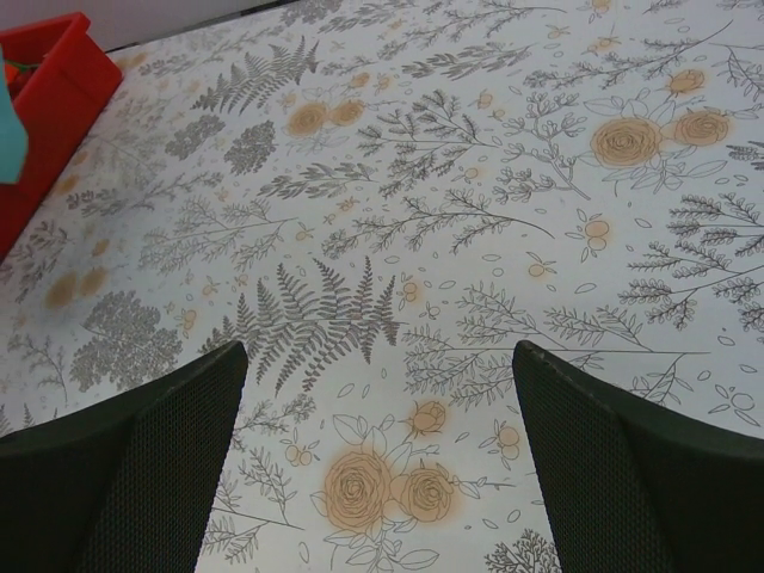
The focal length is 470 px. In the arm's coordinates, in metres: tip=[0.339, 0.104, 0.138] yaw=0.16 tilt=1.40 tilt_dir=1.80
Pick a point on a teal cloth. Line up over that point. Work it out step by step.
Teal cloth: at (8, 124)
Going straight down, the gripper lands at: (467, 434)
Offset right in the image: about -0.289 m
Offset up in the image: about 0.216 m
Image right, in the arm's axes = (cos(yaw), sin(yaw)) = (cos(0.16), sin(0.16)) = (0.987, 0.159)
Image up, in the arm's axes = (-sin(yaw), cos(yaw)) = (-0.159, 0.987)
Move = offset right * image right + offset up * image up = -0.289 * (0.987, 0.159) + 0.216 * (-0.159, 0.987) = (-0.320, 0.167) m
Target = tip + move = (0.339, 0.104) + (-0.320, 0.167) = (0.019, 0.271) m
Length of the move = sqrt((-0.320)^2 + 0.167^2) = 0.361 m
Lined up to begin with (within 0.02 m)? 0.361 >= 0.02, so no
